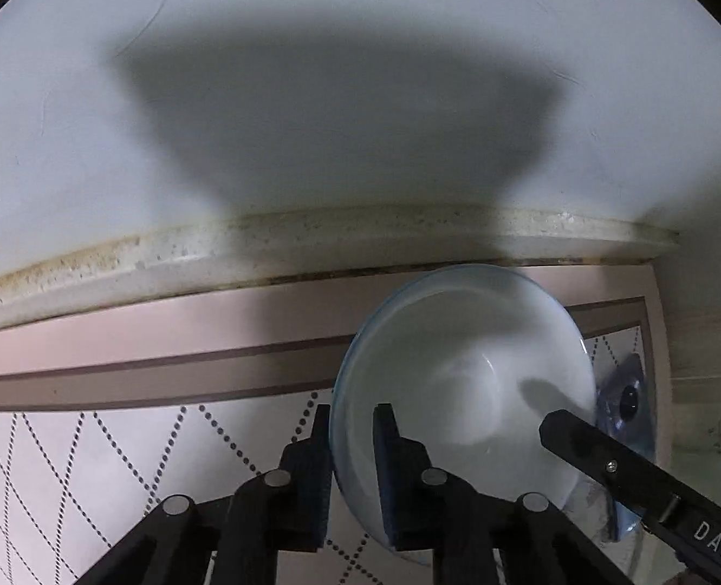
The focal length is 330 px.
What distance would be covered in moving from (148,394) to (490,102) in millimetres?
194

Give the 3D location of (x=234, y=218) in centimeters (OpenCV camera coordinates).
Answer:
(-5.3, -3.2, 13.3)

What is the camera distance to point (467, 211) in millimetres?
156

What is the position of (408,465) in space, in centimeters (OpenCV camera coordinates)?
(1.3, 4.5, 7.9)

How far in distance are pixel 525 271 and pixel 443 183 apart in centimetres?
9.6

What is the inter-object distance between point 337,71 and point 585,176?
0.133 metres

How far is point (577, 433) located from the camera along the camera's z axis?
10.8 cm

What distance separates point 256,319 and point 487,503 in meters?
0.131

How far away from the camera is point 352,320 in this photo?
168 millimetres

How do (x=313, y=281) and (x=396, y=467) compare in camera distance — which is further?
(x=313, y=281)

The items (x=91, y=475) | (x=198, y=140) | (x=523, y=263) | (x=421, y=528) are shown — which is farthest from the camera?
(x=523, y=263)

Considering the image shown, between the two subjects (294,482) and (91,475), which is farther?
(91,475)

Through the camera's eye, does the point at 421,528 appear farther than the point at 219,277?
No

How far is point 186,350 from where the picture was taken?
0.487 feet

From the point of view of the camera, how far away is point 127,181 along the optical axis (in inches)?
3.66

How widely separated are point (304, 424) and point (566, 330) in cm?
13.1

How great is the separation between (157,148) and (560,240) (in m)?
0.210

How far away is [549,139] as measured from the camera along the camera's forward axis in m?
0.107

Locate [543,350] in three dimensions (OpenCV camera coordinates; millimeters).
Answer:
(83, 24, 132)

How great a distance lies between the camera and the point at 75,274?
4.69 inches

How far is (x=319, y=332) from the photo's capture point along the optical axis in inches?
6.45

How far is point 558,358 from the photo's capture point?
128 mm

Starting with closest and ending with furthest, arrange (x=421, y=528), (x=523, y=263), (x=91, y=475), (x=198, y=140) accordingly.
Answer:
(x=421, y=528) < (x=198, y=140) < (x=91, y=475) < (x=523, y=263)
